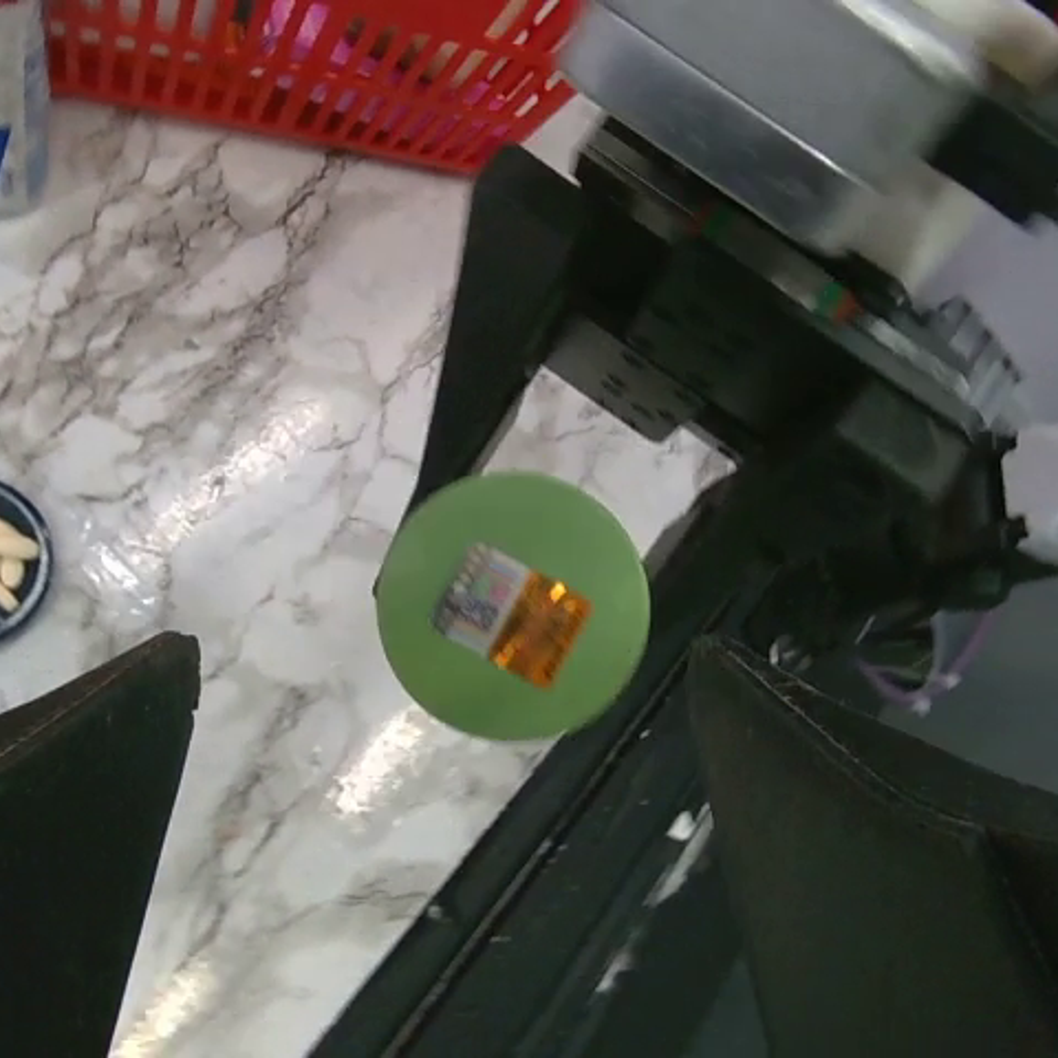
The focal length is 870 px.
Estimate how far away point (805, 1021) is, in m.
0.097
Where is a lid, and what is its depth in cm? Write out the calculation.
Pixel: (512, 583)
Endpoints: (378, 605), (649, 605)
Size in the image = 649 - 378 = 271 px
True size ≈ 4.9 cm
Distance = focal length * true size / size in the image = 870 * 4.9 / 271 = 15.7 cm
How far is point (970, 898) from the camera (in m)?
0.065
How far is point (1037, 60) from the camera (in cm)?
8.8
